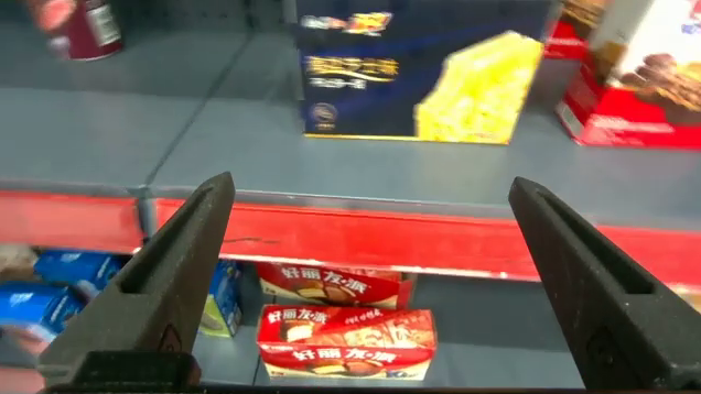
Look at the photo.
How far away from the viewer does the surface at (577, 47) sit? 39 centimeters
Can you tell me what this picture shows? A robot gripper's two black fingers face grey store-style shelves with red front edges, holding packaged snacks in red, blue and other colours.
How far does the camera sit from the dark blue box near (417, 70)? 25 centimeters
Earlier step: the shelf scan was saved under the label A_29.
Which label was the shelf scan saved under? The shelf scan was saved under the label A_29.
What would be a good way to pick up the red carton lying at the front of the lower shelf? Grip it gently by its sides so the cardboard isn't crushed, and keep clear of the shelf edge above.
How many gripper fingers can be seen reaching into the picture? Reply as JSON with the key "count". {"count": 2}
